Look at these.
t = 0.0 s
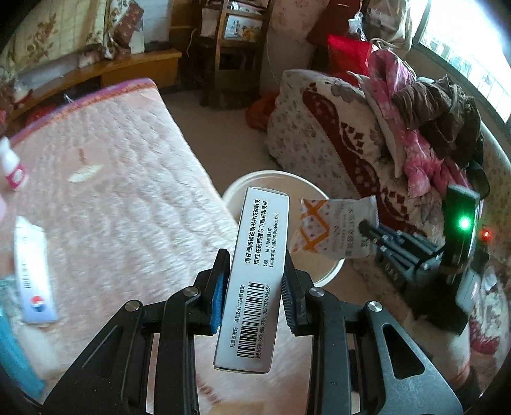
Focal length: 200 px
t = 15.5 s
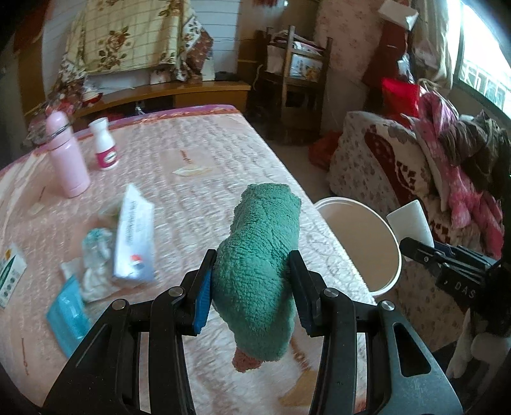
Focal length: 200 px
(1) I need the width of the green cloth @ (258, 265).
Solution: 38 mm
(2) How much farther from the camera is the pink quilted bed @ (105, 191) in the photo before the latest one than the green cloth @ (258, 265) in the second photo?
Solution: 124 mm
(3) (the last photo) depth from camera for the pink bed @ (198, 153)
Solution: 397 mm
